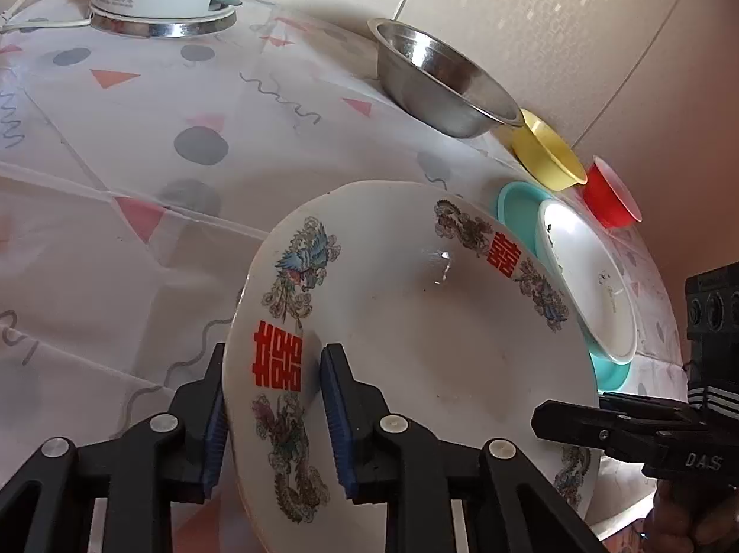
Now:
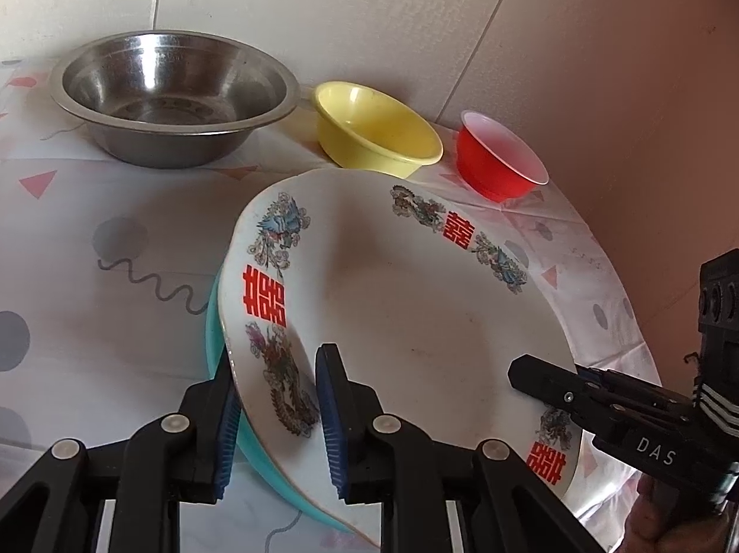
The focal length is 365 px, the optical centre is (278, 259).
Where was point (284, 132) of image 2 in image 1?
[494, 135]
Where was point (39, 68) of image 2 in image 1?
[299, 18]
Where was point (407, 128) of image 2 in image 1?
[567, 154]
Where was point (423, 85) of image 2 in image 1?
[562, 128]
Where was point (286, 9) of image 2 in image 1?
[492, 43]
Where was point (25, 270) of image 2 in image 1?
[379, 163]
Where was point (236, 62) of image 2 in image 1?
[472, 75]
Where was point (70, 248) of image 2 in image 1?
[405, 160]
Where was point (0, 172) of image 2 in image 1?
[320, 87]
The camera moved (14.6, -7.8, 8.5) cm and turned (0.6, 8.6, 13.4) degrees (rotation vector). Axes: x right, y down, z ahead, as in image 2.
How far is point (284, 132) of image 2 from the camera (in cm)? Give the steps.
Match in image 1: (494, 135)
Lens distortion: too large to triangulate
Depth ~ 29.0 cm
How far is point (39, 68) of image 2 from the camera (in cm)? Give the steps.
Match in image 1: (299, 18)
Lens distortion: too large to triangulate
Depth ~ 27.3 cm
